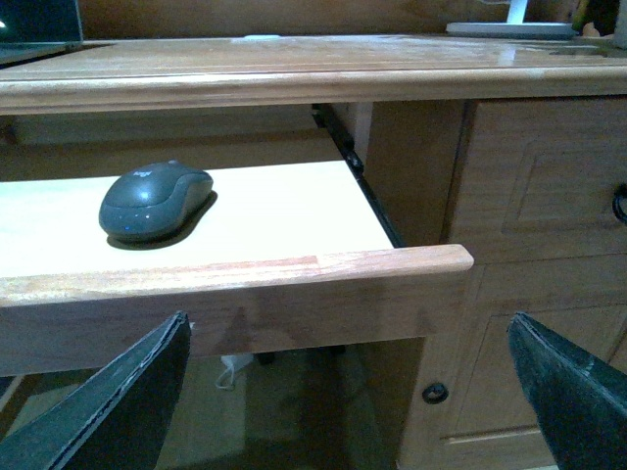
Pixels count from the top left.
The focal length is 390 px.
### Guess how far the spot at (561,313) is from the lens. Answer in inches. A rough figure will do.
about 21 in

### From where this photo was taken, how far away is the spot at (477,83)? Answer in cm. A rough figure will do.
about 35 cm

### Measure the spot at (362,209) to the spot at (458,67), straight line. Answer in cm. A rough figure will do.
about 18 cm

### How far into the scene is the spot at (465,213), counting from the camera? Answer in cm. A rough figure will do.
about 44 cm

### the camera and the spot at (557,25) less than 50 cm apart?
no

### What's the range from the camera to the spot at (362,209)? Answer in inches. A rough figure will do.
about 12 in

